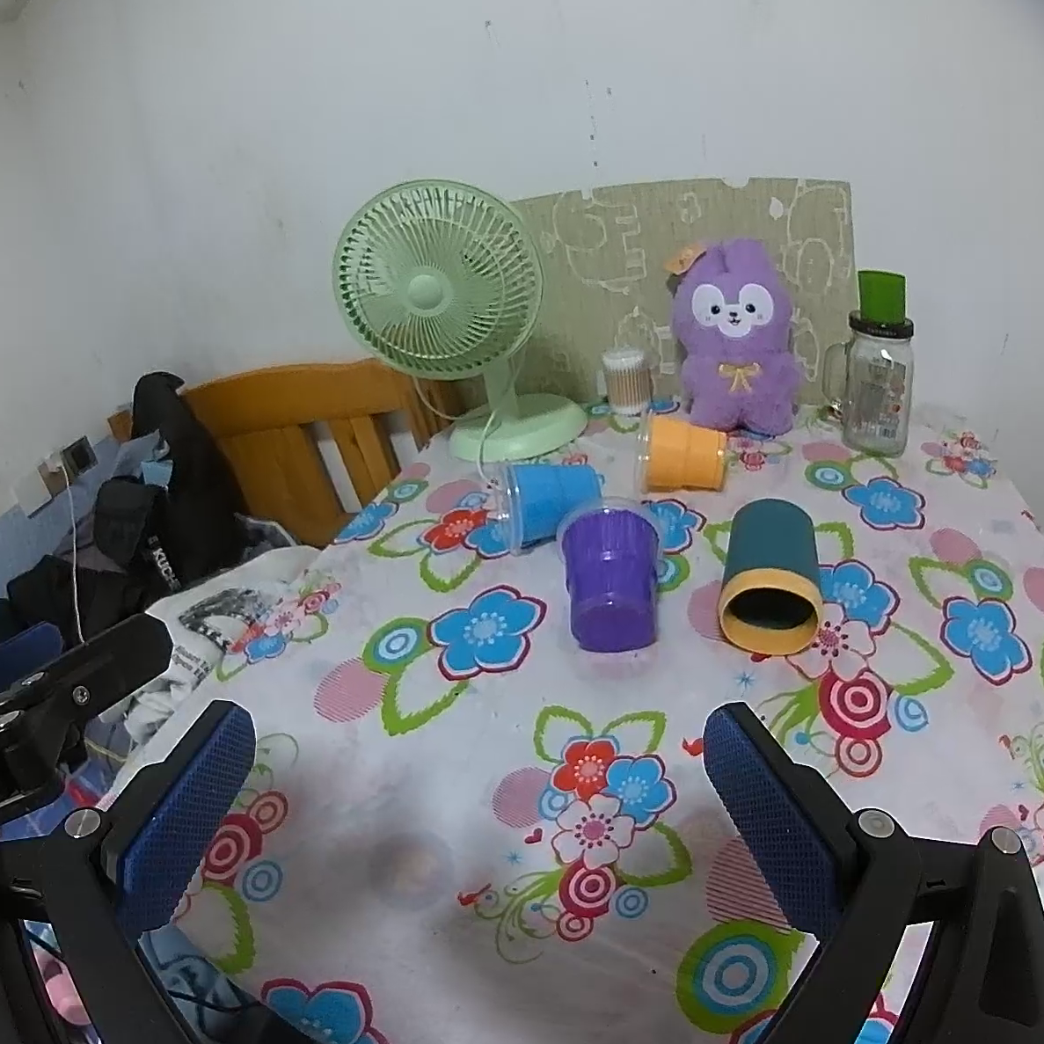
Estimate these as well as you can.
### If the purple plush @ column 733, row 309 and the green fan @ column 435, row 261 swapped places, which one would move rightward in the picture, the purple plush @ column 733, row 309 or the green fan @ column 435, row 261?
the green fan

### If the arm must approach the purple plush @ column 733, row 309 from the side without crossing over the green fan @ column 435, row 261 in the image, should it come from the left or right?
right

